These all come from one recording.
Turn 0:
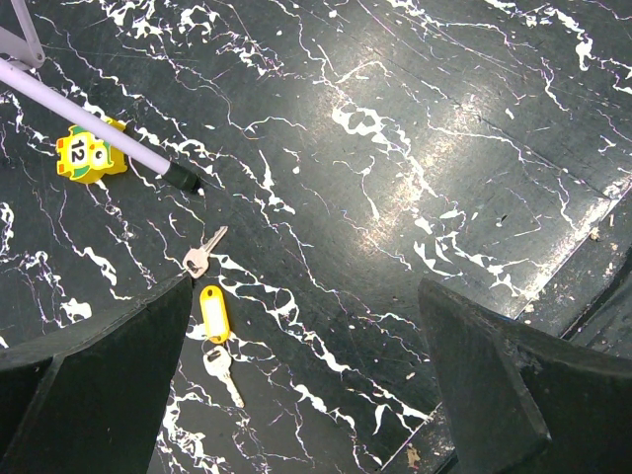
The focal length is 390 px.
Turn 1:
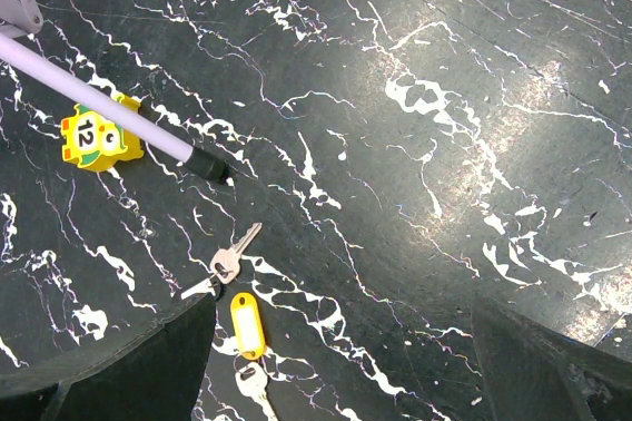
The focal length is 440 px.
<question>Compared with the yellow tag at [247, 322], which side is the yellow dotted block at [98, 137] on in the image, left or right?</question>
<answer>left</answer>
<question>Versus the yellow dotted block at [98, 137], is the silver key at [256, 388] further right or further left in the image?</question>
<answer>right</answer>
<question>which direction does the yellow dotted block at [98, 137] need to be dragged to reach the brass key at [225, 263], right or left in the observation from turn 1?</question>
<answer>right</answer>
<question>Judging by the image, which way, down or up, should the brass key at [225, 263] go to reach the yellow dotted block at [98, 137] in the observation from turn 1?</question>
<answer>up</answer>
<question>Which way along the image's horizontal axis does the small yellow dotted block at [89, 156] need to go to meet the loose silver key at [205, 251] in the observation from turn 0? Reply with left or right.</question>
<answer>right</answer>
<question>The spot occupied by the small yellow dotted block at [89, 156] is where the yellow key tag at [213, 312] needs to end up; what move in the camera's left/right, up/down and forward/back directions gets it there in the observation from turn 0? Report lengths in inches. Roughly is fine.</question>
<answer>left 5; up 6; forward 2</answer>
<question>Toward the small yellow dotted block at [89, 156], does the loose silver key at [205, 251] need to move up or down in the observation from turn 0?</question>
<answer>up</answer>
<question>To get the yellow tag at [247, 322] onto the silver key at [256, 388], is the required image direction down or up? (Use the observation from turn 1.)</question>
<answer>down</answer>
